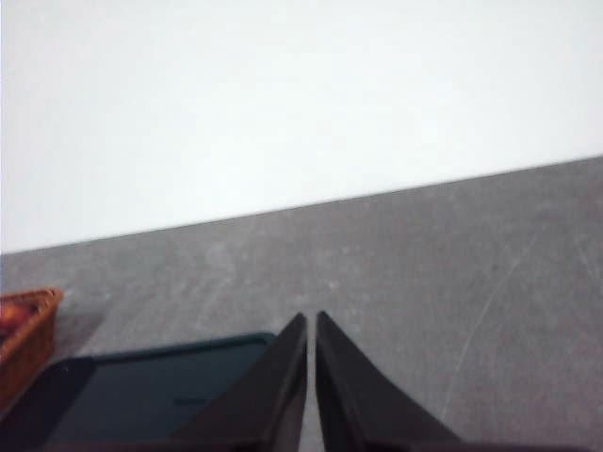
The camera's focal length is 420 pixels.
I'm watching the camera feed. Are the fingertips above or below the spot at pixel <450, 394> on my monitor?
Above
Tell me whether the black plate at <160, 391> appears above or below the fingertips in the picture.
Below
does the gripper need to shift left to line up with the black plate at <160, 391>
Yes
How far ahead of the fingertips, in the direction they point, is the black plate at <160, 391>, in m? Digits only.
0.216
